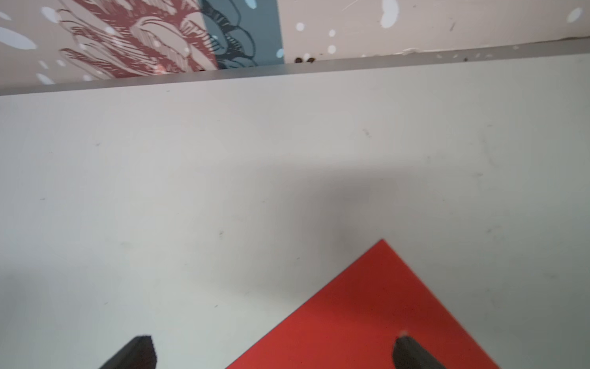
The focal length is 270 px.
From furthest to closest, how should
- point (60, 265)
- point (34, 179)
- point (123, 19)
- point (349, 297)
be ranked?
point (123, 19) → point (34, 179) → point (60, 265) → point (349, 297)

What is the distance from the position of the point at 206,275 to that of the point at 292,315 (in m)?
0.073

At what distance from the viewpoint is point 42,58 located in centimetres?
34.9

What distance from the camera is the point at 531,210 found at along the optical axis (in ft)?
0.668

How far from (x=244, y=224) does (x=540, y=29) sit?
34.3 cm

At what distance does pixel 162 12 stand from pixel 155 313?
300mm

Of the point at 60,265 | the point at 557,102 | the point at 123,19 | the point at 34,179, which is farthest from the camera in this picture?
the point at 123,19

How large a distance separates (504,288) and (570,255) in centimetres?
4.8

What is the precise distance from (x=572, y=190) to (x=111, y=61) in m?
0.496

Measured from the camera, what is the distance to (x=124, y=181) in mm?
255

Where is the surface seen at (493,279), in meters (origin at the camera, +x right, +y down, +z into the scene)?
(0.129, 0.059, 0.185)

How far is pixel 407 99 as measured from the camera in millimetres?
259

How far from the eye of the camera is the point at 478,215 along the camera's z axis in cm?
20.5

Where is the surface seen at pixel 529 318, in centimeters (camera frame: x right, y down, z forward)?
(14.3, 7.7, 17.4)

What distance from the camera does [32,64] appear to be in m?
0.357

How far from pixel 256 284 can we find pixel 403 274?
4.17 inches

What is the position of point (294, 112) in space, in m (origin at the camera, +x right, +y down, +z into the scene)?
(-0.002, -0.066, 0.269)

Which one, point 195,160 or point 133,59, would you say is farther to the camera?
point 133,59

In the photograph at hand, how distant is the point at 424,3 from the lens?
11.23 inches

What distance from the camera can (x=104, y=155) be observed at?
10.77 inches

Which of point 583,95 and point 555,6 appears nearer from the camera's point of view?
point 583,95

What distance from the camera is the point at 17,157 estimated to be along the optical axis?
28.9cm

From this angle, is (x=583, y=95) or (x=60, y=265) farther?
(x=583, y=95)
